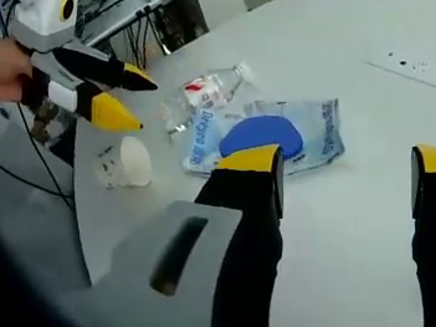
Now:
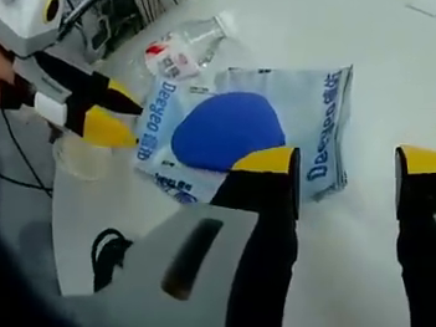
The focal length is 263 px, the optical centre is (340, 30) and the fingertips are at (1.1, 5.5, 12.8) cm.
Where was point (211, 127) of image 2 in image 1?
[251, 138]
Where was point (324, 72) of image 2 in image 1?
[319, 102]
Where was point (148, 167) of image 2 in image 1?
[202, 168]
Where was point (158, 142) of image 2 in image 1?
[206, 151]
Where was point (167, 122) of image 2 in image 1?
[210, 138]
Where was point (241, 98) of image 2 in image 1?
[267, 120]
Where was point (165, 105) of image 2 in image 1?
[207, 126]
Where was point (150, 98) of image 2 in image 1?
[194, 122]
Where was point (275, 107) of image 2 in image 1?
[294, 124]
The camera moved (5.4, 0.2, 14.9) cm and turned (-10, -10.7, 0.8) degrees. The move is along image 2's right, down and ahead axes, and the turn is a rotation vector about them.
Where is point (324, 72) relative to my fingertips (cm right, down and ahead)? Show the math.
In image 1: (319, 102)
Lens distortion: small
With the camera's turn undone = (319, 102) rotated by (10, 10.7, -0.8) degrees = (369, 54)
Shift in x = 369 - 324 = 45 px
Pixels from centre = 369 - 340 = 29 px
Depth = (focal length × move right - pixels from centre × move ahead) / shift = (263 × 5.4 - 29 × 14.9) / 45 = (1420.2 - 432.1) / 45 = 988.1 / 45 = 22.0 cm
Right of the camera = (x - centre x) × depth / focal length = (324 - 340) × 22.0 / 263 = -1.3 cm
Down from the camera = (y - centre y) × depth / focal length = (72 - 30) × 22.0 / 263 = 3.5 cm
Offset = (right, down, depth) - fingertips = (-1.3, 3.5, 22.0) - (1.1, 5.5, 12.8) = (-2.4, -2.0, 9.2) cm
Would closing now pinch that exact spot? no
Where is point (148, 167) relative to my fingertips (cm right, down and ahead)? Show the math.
In image 1: (202, 168)
Lens distortion: too large to triangulate
Depth by eye ≈ 16.1 cm
Right of the camera ≈ -17.0 cm
Down from the camera ≈ 12.1 cm
Offset = (right, down, depth) - fingertips = (-17.0, 12.1, 16.1) - (1.1, 5.5, 12.8) = (-18.1, 6.6, 3.3) cm
Would closing now pinch that exact spot? no
